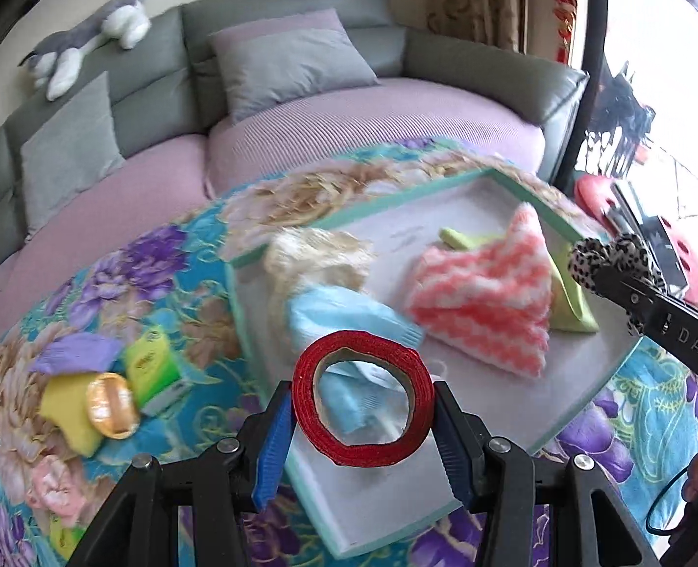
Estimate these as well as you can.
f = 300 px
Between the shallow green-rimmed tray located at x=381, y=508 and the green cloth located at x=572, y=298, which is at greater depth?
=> I think the green cloth.
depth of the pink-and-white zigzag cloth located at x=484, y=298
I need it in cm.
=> Approximately 16.7cm.
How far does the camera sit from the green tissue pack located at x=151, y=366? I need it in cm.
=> Depth: 18.9cm.
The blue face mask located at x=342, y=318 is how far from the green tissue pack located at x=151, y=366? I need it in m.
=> It's about 0.155m.
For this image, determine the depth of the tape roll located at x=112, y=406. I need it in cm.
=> Estimated at 16.1cm.
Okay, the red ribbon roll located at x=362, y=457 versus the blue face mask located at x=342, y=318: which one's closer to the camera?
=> The nearer one is the red ribbon roll.
